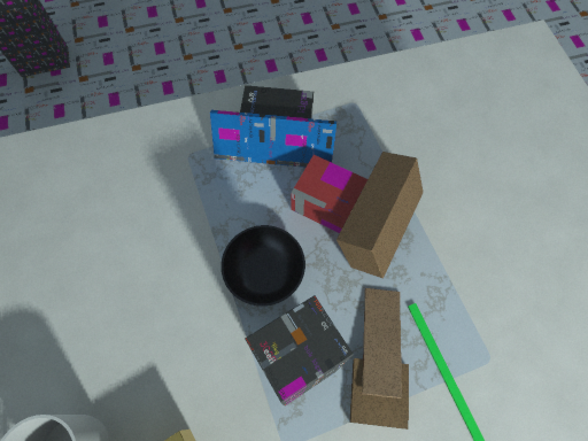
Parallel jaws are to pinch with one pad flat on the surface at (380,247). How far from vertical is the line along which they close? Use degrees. 67
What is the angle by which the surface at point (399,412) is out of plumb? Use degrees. 90
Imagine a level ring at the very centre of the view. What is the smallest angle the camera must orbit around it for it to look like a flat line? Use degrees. 67
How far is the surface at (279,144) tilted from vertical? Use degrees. 22
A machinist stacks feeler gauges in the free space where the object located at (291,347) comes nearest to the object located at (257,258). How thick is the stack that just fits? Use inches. 1.6
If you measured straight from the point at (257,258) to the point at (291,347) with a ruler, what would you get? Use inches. 9.0
